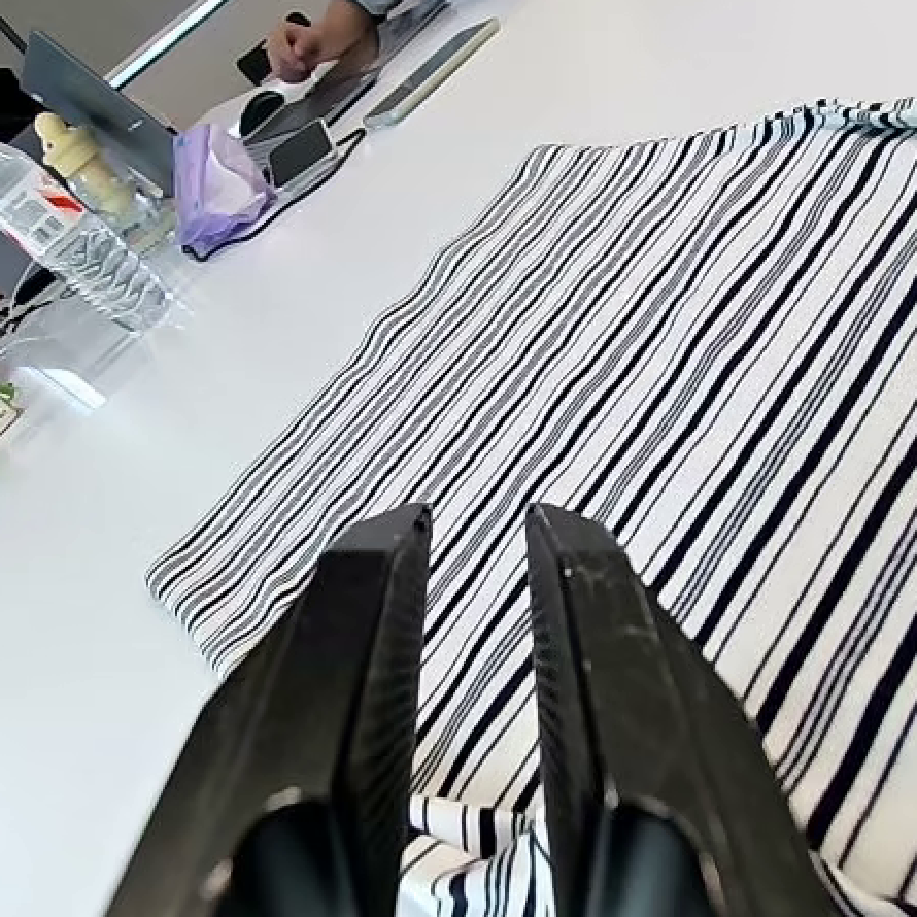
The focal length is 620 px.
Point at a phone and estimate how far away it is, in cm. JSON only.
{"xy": [466, 42], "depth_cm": 62.3}
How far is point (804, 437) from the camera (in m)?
0.17
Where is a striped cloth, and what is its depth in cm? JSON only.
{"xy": [825, 347], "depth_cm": 18.4}
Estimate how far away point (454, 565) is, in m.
0.21
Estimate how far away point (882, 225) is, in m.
0.20
